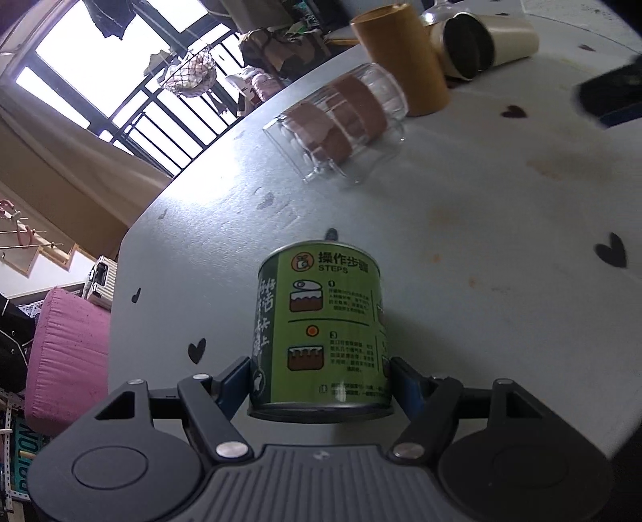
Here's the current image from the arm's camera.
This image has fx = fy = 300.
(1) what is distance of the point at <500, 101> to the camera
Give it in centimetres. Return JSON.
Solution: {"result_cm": 21.1}
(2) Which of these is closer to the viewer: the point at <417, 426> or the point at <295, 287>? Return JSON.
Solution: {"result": "point at <417, 426>"}
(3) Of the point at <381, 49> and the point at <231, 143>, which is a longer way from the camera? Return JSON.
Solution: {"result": "point at <231, 143>"}
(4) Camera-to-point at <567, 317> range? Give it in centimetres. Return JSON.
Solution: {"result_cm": 12.0}
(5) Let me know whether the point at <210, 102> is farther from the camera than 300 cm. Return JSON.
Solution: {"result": false}
